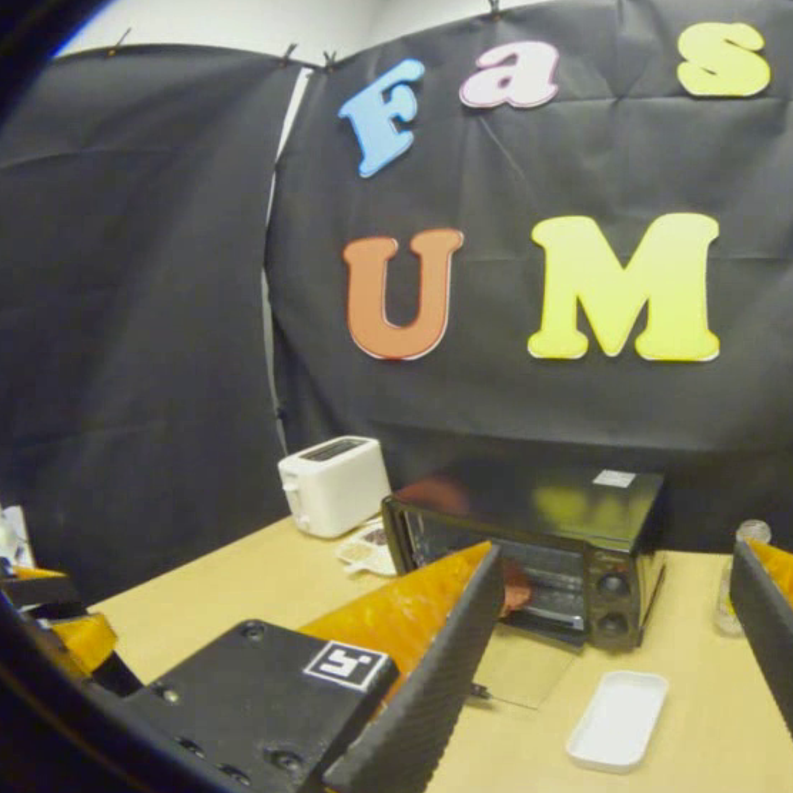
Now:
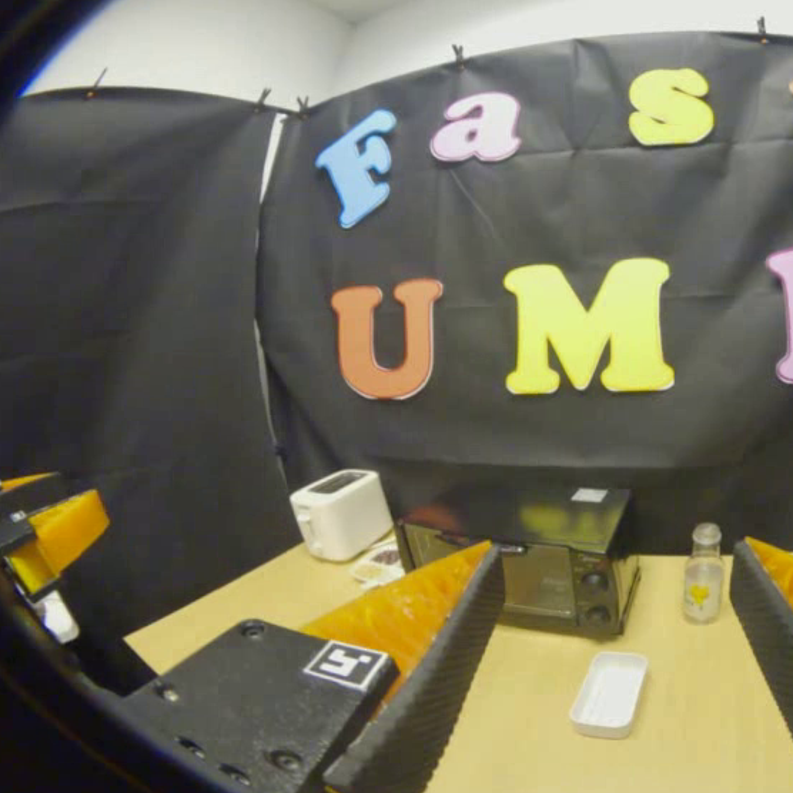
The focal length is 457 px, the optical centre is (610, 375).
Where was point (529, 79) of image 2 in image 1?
[569, 28]
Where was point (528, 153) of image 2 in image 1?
[565, 100]
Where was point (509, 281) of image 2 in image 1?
[538, 233]
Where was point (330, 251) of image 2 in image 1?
[346, 202]
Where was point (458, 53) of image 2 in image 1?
[494, 5]
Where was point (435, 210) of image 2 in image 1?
[461, 158]
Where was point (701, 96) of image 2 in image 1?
[755, 50]
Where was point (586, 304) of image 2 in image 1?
[623, 260]
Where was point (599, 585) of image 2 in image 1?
[618, 590]
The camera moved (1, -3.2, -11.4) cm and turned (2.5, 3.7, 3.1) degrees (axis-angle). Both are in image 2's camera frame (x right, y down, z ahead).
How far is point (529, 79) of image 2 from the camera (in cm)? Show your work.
Match in image 1: (569, 28)
Lens distortion: too large to triangulate
Depth by eye ~ 89.3 cm
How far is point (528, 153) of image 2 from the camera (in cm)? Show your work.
Match in image 1: (565, 100)
Lens distortion: too large to triangulate
Depth by eye ~ 90.7 cm
